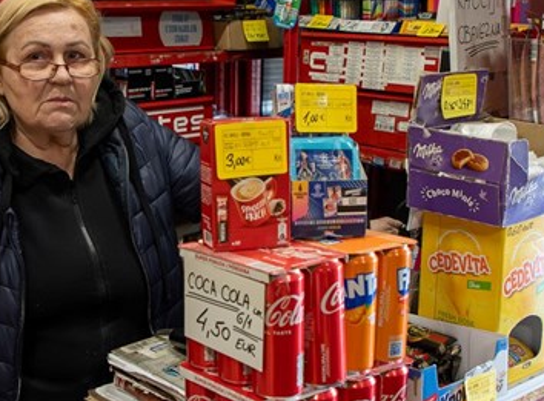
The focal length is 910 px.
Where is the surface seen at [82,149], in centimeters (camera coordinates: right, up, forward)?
(-47, 13, 224)

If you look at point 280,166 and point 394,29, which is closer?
point 280,166

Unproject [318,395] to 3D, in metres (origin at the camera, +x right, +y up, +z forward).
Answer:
(0.06, -0.27, 1.30)

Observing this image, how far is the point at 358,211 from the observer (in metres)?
1.45

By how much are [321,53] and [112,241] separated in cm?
204

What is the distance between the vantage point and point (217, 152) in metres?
1.28

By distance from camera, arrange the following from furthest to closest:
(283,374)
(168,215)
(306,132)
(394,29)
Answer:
(394,29) → (168,215) → (306,132) → (283,374)

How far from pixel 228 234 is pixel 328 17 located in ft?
9.15

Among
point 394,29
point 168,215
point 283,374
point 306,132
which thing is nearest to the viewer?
point 283,374

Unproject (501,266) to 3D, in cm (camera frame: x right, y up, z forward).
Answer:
(40, -12, 165)

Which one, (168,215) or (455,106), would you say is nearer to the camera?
(455,106)

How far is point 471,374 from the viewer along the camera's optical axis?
1622 millimetres

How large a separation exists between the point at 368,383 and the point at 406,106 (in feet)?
8.22

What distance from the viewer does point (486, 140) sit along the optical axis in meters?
1.58

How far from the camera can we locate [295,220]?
142 cm

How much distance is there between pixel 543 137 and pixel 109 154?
104 centimetres

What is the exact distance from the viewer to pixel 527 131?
1857 millimetres

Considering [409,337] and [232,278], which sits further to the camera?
[409,337]

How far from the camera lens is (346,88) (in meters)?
1.45

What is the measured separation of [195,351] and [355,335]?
0.23m

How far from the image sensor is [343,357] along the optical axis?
1314mm

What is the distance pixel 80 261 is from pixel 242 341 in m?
1.02

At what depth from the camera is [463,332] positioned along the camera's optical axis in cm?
170
